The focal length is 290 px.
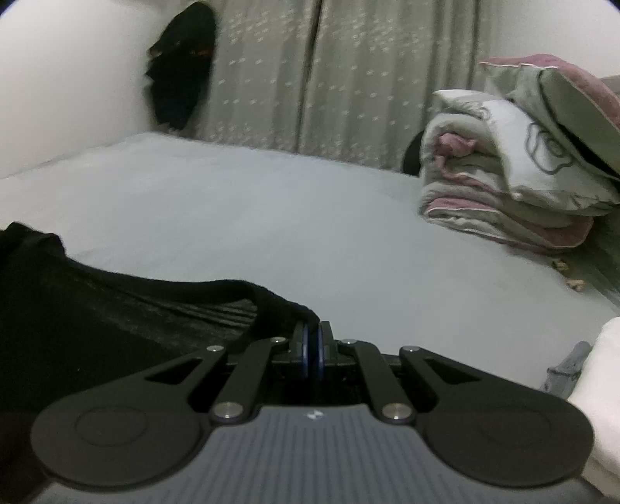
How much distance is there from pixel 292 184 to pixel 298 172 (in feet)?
0.56

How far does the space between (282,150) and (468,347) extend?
2.21 metres

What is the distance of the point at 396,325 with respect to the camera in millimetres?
268

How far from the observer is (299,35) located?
176.5cm

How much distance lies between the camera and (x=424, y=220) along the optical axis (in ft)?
1.98

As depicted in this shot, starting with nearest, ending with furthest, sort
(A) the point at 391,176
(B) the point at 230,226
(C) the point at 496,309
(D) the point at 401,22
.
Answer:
(C) the point at 496,309
(B) the point at 230,226
(A) the point at 391,176
(D) the point at 401,22

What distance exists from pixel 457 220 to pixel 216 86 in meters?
2.31

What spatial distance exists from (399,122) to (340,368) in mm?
2216

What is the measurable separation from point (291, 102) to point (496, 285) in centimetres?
212.7

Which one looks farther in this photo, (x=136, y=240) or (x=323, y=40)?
(x=323, y=40)

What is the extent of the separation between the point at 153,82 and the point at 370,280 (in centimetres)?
244.4

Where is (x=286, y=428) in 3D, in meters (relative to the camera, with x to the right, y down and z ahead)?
(-0.006, 0.036, 0.053)

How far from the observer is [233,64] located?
1.95 meters

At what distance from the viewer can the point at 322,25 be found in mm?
1695

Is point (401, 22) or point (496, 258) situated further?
point (401, 22)

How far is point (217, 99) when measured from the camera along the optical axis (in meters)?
2.10

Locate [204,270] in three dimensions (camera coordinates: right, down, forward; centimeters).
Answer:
(-11.9, 1.3, 30.4)

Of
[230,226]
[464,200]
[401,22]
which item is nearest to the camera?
[230,226]

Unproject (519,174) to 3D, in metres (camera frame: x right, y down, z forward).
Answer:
(0.391, -0.160, 0.432)

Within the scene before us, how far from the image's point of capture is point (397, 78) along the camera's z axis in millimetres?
1793

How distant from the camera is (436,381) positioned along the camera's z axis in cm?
6.8

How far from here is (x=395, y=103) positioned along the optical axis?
6.167 ft
